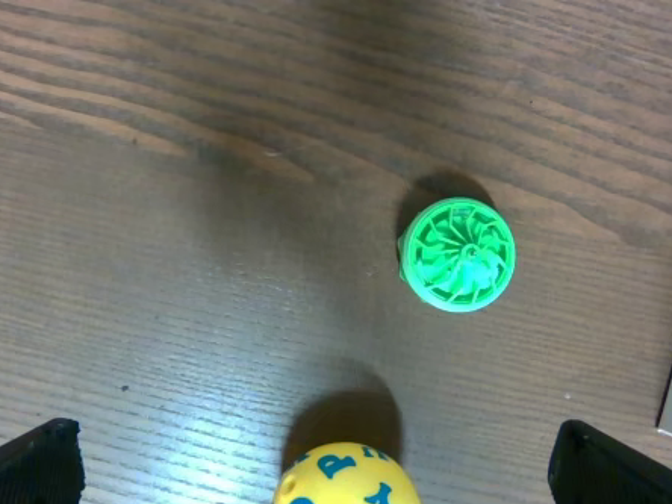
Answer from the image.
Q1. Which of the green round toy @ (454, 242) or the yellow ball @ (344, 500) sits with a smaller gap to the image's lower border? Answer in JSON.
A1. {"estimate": "the yellow ball"}

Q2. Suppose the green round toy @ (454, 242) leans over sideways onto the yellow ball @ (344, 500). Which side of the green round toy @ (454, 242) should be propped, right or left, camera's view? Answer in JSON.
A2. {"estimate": "left"}

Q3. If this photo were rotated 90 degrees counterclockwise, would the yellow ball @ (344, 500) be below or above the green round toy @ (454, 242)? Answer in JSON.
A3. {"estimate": "below"}

